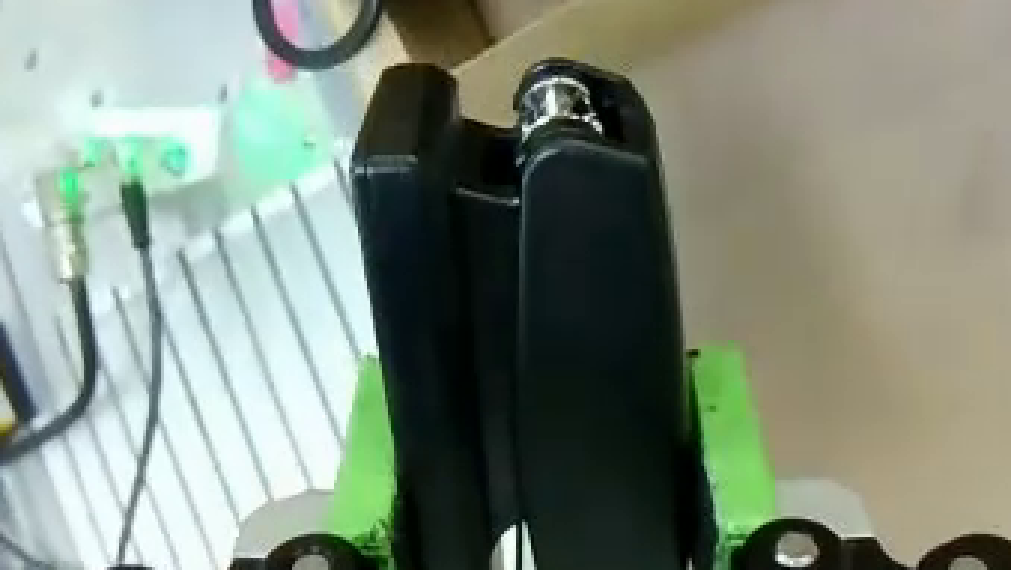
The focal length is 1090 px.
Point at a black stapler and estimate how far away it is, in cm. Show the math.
Pixel: (565, 282)
Endpoints: (396, 443), (686, 402)
Size in the image = sqrt((686 - 396)**2 + (443 - 402)**2) = 293 px
Actual size ~ 3.3 cm
Depth = focal length * actual size / size in the image = 1090 * 3.3 / 293 = 12.3 cm
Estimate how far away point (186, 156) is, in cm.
55.4
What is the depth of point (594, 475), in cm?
12.3
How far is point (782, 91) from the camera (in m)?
0.304
